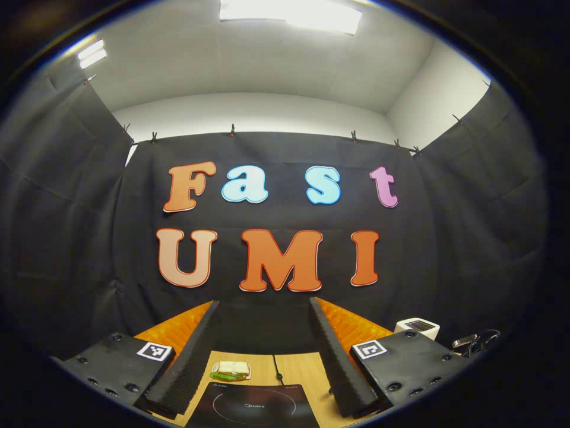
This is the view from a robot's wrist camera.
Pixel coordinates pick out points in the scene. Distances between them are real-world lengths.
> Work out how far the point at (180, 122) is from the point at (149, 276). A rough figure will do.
My estimate is 206 centimeters.
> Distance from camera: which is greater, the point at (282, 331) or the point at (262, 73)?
The point at (262, 73) is further.
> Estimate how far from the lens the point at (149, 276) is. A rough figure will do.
Approximately 71 centimeters.
